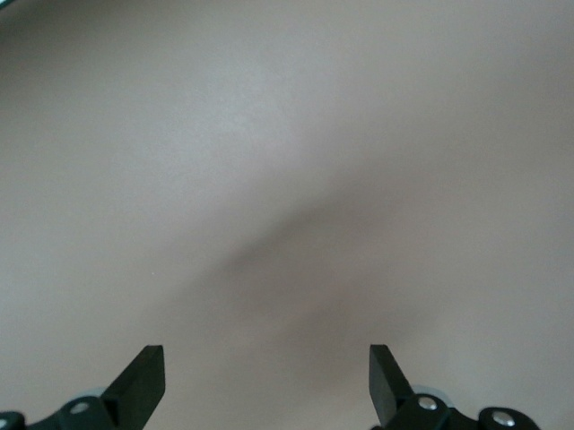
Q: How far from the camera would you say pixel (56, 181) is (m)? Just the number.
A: 0.444
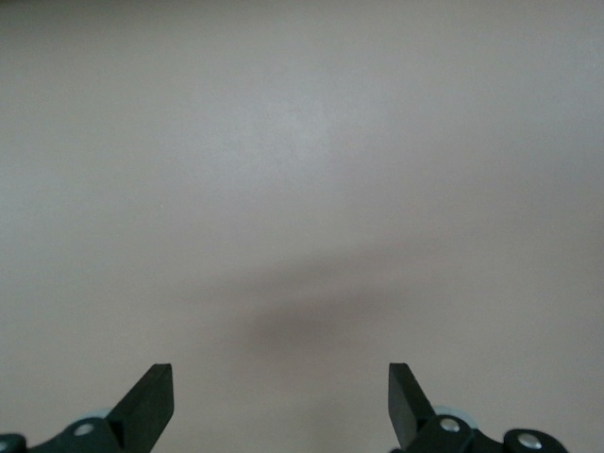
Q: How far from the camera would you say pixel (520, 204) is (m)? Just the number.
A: 0.564
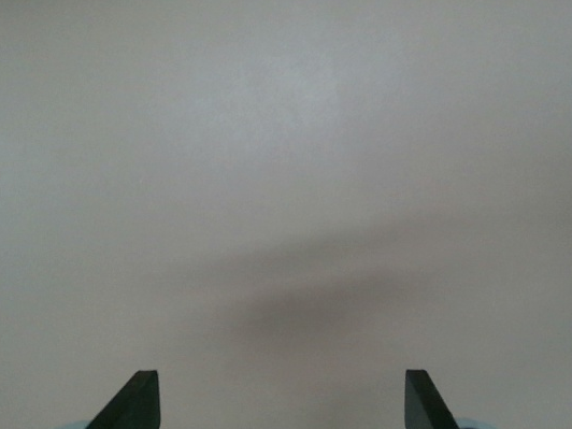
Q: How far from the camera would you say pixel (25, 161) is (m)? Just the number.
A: 0.551
